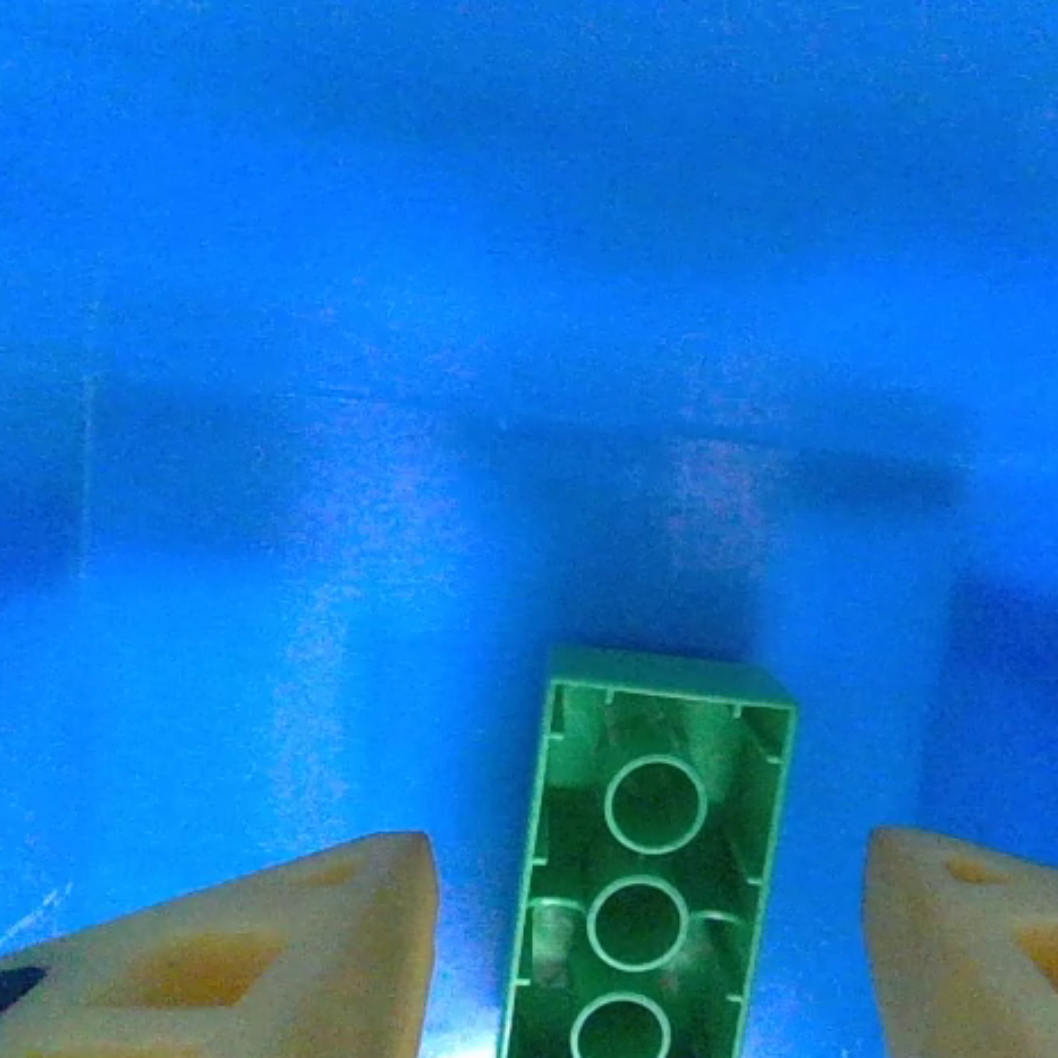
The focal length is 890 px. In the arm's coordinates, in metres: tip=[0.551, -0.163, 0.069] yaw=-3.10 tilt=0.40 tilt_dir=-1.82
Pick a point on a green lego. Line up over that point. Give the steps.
Green lego: pixel (664, 748)
Spot straight below the gripper: (626, 805)
Gap right in the image ≈ 0.005 m
Gap up in the image ≈ 0.008 m
Image right, in the arm's axes = (cos(yaw), sin(yaw)) = (cos(-3.10), sin(-3.10)) = (-0.999, -0.042)
Image up, in the arm's axes = (-sin(yaw), cos(yaw)) = (0.042, -0.999)
Move = gap right × image right + gap up × image up = 0.005 × (-0.999, -0.042) + 0.008 × (0.042, -0.999) = (-0.005, -0.008) m
Goal = tip + move = (0.551, -0.163) + (-0.005, -0.008) = (0.546, -0.171) m
Distance to move = √((-0.005)² + (-0.008)²) = 0.009 m
Lined up before moving (within 0.02 m)? 0.009 < 0.02, so yes
